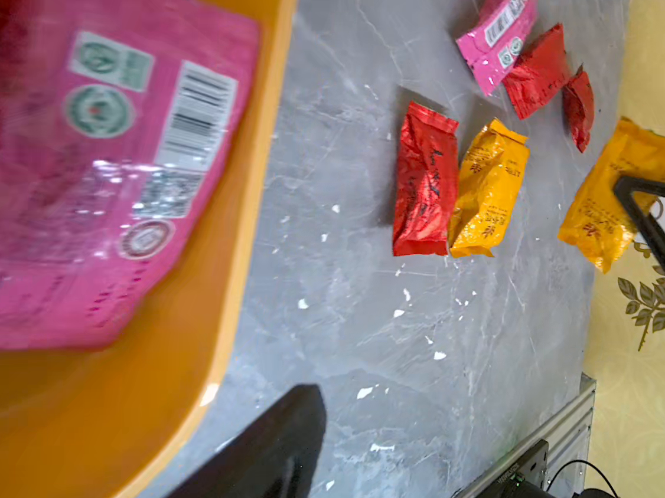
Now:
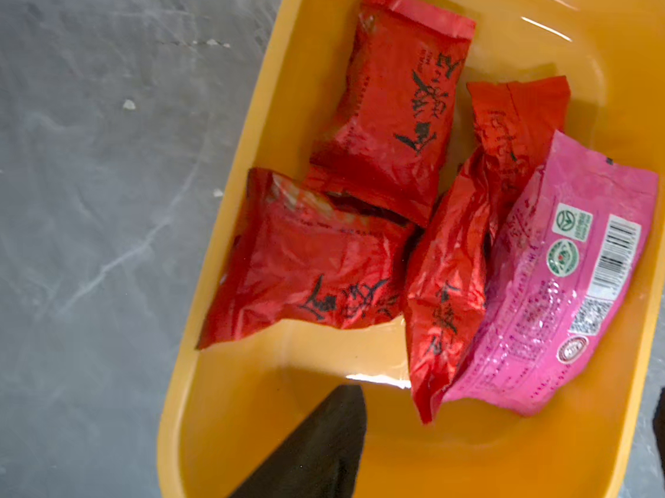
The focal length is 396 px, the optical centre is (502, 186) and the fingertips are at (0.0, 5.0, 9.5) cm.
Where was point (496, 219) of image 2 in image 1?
out of view
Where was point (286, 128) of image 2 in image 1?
out of view
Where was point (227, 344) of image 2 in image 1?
out of view
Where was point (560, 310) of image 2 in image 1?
[108, 187]
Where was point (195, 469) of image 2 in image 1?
out of view
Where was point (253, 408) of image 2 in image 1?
out of view
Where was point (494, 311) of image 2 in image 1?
out of view
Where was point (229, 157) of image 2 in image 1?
out of view
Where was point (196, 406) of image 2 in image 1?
out of view
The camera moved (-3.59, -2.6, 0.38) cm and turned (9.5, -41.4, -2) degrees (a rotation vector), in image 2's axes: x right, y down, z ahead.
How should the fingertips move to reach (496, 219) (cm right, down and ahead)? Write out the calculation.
Match in image 1: out of view, so can't triangulate
Depth ≈ 17.6 cm
Right of the camera = (x - centre x) × depth / focal length = (496 - 502) × 17.6 / 396 = -0.3 cm
Down from the camera = (y - centre y) × depth / focal length = (219 - 186) × 17.6 / 396 = 1.5 cm
Offset = (right, down, depth) - fingertips = (-0.3, 1.5, 17.6) - (0.0, 5.0, 9.5) = (-0.3, -3.5, 8.1) cm
Between the fingers? no
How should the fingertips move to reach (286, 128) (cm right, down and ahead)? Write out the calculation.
Match in image 1: out of view, so can't triangulate
Depth ≈ 14.4 cm
Right of the camera ≈ -7.9 cm
Down from the camera ≈ -1.9 cm
Offset = (right, down, depth) - fingertips = (-7.9, -1.9, 14.4) - (0.0, 5.0, 9.5) = (-7.9, -6.9, 4.9) cm
Between the fingers? no
